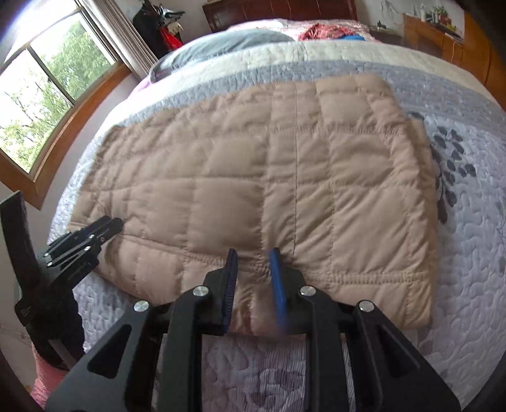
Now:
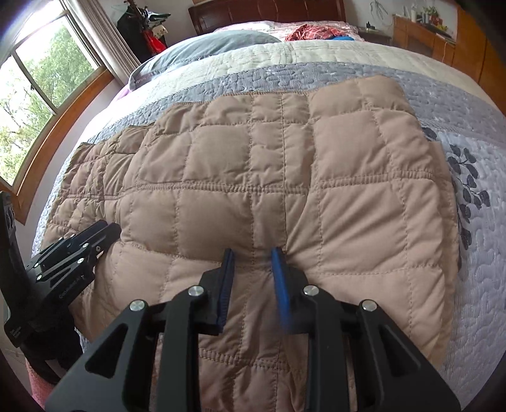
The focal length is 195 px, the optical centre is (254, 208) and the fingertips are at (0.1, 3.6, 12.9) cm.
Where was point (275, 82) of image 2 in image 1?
[289, 77]
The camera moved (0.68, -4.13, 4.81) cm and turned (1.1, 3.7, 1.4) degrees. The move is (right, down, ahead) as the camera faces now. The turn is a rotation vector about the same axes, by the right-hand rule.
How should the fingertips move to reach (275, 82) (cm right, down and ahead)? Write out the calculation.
Match in image 1: (289, 77)
Lens distortion: too large to triangulate
Depth by eye ≈ 24.3 cm
Right of the camera ≈ 3.1 cm
Down from the camera ≈ -18.5 cm
Offset = (right, down, depth) - fingertips = (3.1, -18.5, 24.3) - (0.1, 3.6, 12.9) = (3.0, -22.1, 11.4) cm
Between the fingers? no
